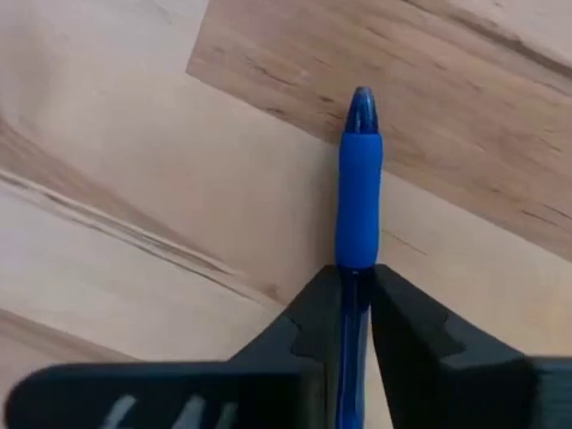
Query: How far into the scene is the blue pen @ (358, 179), counting from the camera?
Result: 9.2 centimetres.
Query: Next, the distance between the blue pen @ (358, 179) and the wooden table @ (529, 142).
Result: 4.6 centimetres.
Query: The wooden table @ (529, 142) closer than point (87, 302)? Yes or no?
Result: Yes.
Query: What's the depth to point (427, 242)?
Result: 10.4 centimetres.
